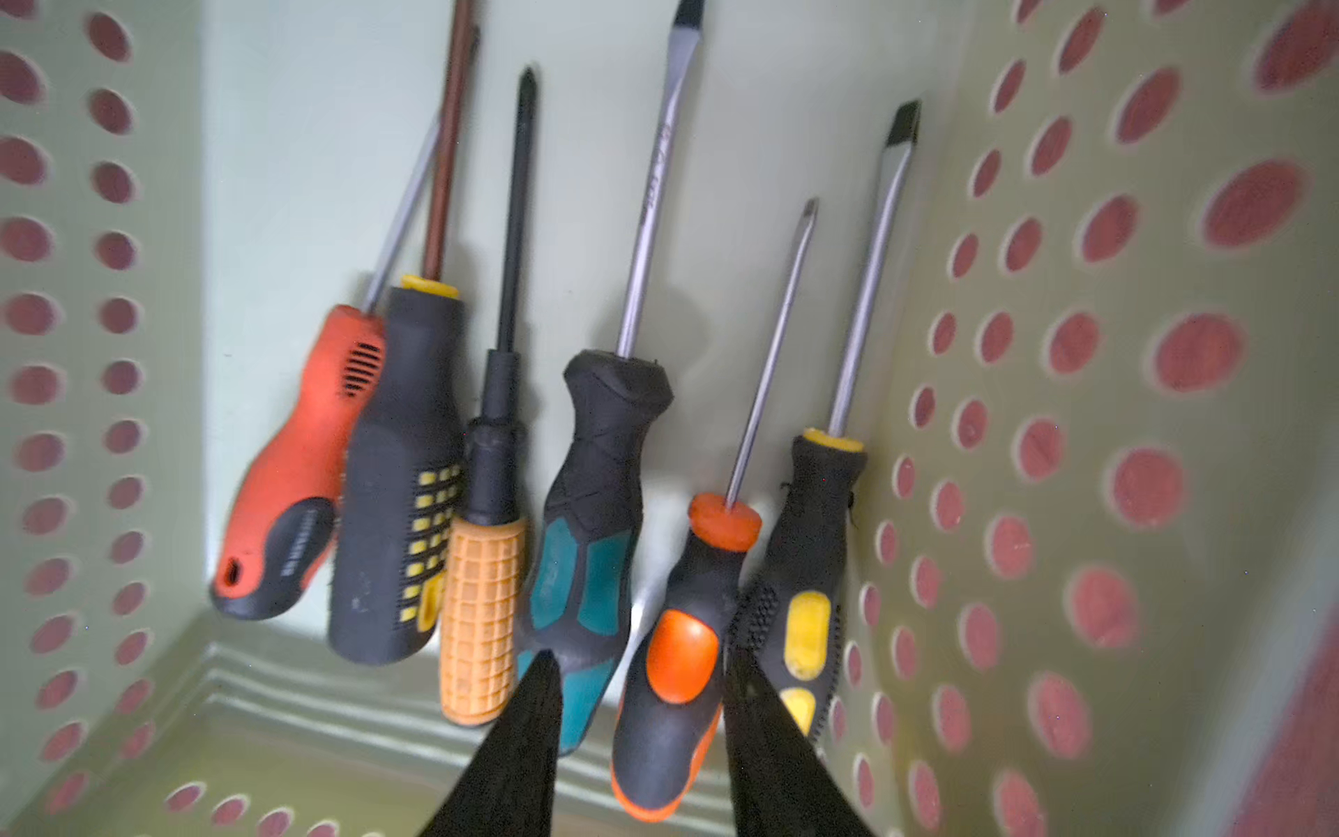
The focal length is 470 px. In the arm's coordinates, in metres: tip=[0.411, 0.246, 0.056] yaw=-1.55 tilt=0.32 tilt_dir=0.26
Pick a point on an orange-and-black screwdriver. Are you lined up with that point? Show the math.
Orange-and-black screwdriver: at (286, 507)
Spot straight below the gripper: (663, 606)
Gap right in the image ≈ -0.100 m
Gap up in the image ≈ 0.023 m
Image right, in the arm's axes = (cos(yaw), sin(yaw)) = (cos(-1.55), sin(-1.55)) = (0.021, -1.000)
Image up, in the arm's axes = (-sin(yaw), cos(yaw)) = (1.000, 0.021)
Move = gap right × image right + gap up × image up = -0.100 × (0.021, -1.000) + 0.023 × (1.000, 0.021) = (0.021, 0.100) m
New position = tip + move = (0.411, 0.246) + (0.021, 0.100) = (0.432, 0.346) m
Length of the move = √(0.021² + 0.100²) = 0.102 m
Lined up (within 0.02 m)? 0.102 ≥ 0.02, so no
